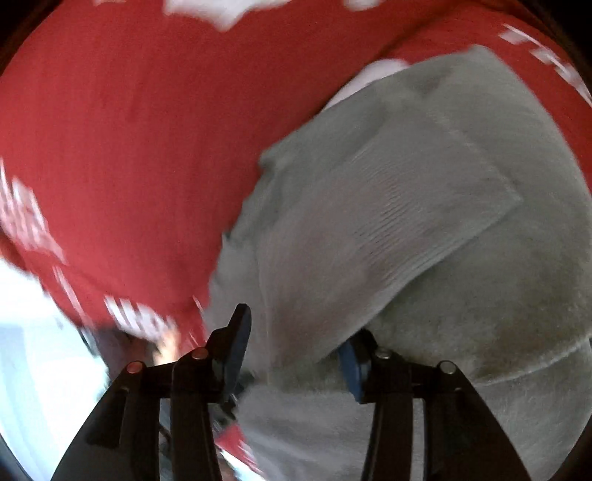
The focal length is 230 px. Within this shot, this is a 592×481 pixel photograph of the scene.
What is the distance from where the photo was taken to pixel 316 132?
139mm

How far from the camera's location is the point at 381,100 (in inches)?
4.09

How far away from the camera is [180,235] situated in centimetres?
22.5

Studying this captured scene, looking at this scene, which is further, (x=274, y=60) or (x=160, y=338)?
(x=160, y=338)

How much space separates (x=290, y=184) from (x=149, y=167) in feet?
0.357

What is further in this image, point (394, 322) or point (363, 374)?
point (394, 322)

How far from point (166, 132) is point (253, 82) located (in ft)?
0.207

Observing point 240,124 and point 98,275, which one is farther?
point 98,275

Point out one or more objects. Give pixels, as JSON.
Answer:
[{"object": "sleeve", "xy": [414, 207]}]

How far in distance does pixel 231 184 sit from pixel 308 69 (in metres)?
0.114

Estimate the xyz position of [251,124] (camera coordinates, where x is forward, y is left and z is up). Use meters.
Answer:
(0.136, 0.027, 0.086)

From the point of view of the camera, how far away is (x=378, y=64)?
0.351 ft

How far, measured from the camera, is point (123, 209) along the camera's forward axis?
166 mm

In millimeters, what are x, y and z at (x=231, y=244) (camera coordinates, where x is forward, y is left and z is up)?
(255, 67, 9)

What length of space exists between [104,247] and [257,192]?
0.205 meters

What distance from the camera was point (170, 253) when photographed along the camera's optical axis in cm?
24.8

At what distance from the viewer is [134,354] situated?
69.0cm

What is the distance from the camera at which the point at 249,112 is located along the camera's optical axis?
0.413ft
